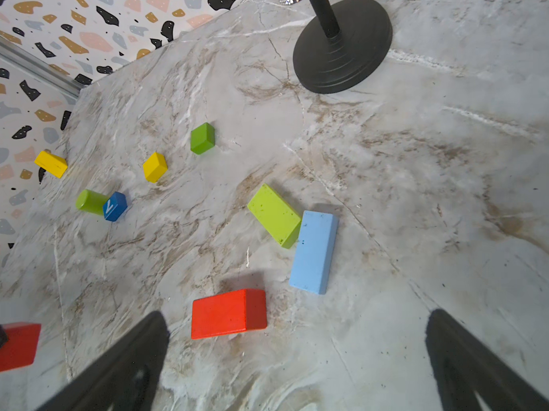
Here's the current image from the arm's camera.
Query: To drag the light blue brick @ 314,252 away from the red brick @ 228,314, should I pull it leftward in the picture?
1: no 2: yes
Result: 1
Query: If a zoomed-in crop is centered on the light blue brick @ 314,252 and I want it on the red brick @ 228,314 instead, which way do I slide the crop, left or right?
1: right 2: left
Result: 2
